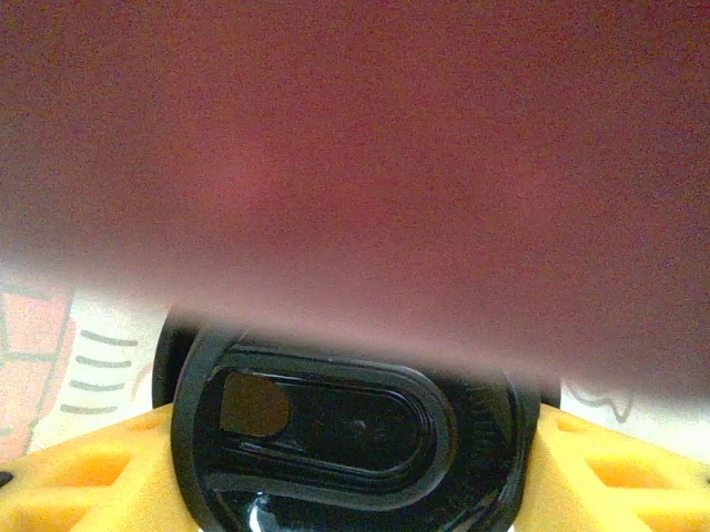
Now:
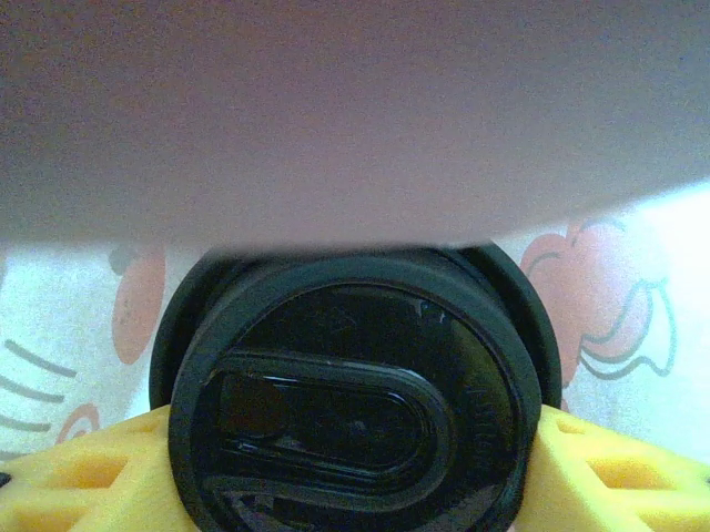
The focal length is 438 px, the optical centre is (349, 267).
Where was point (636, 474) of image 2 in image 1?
on the gripper
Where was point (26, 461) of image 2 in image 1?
on the gripper
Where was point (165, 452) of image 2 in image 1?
on the gripper
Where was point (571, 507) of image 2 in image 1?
on the gripper
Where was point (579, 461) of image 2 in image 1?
on the gripper
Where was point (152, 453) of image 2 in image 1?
on the gripper
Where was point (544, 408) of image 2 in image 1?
on the gripper
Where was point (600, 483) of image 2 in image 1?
on the gripper
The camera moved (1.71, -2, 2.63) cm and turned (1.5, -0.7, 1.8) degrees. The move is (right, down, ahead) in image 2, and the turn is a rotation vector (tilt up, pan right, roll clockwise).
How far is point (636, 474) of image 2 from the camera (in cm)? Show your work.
In image 1: it moves with the camera, so can't triangulate
Estimated depth: about 7.1 cm
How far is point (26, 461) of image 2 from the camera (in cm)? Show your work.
In image 1: it moves with the camera, so can't triangulate
Estimated depth: about 6.8 cm
